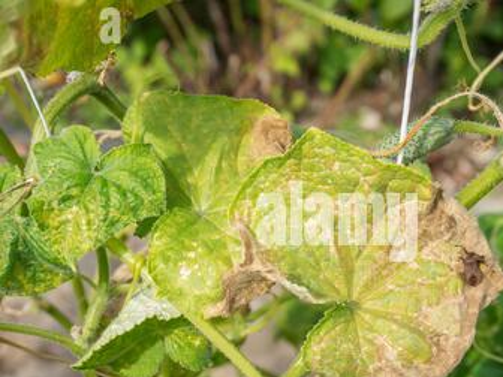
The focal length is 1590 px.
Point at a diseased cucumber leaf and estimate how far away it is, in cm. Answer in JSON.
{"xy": [367, 276], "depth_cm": 75.3}
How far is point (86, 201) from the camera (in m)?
0.77
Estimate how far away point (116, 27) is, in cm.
78.2
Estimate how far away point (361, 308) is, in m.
0.76
